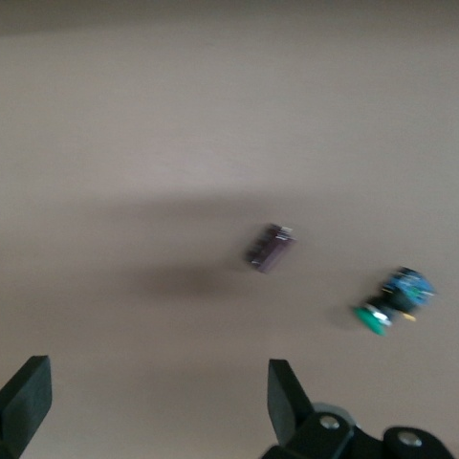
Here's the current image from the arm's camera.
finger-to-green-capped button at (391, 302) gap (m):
0.34
